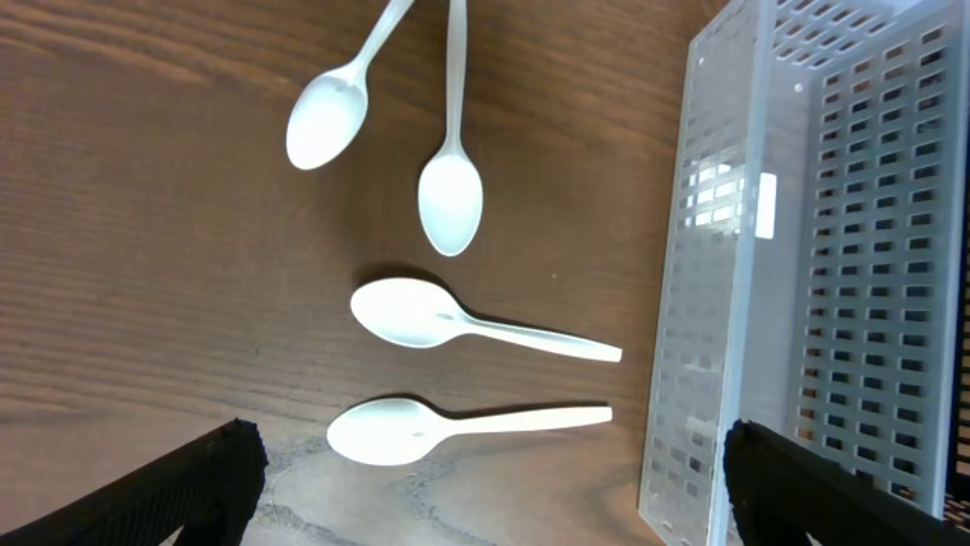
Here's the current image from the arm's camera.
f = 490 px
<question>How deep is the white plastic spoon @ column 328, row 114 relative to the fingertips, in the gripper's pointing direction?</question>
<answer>21.4 centimeters.</answer>
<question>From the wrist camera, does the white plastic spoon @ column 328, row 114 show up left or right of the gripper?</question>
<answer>The answer is left.</answer>
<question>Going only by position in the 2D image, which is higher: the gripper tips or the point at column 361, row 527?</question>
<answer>The gripper tips are higher in the 2D image.</answer>
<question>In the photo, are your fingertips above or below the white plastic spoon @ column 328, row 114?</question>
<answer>The fingertips appear below the white plastic spoon @ column 328, row 114 in the photo.</answer>
